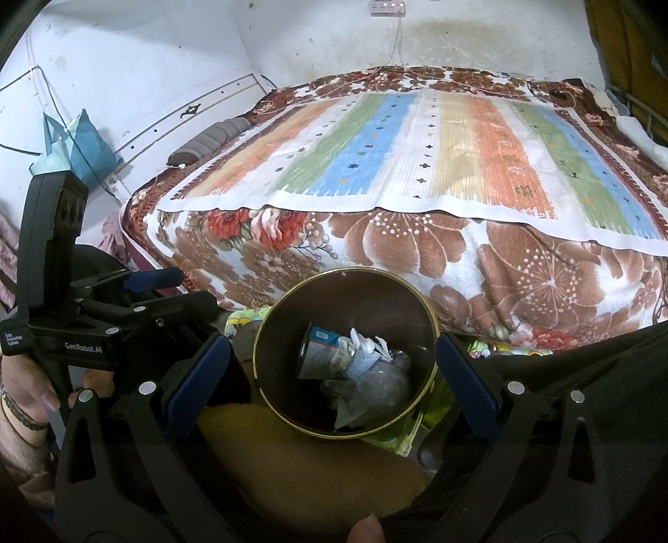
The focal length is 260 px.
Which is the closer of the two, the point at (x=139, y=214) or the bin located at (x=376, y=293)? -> The bin located at (x=376, y=293).
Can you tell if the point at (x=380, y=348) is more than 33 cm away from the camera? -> Yes.
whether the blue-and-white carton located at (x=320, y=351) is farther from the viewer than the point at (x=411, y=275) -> Yes.
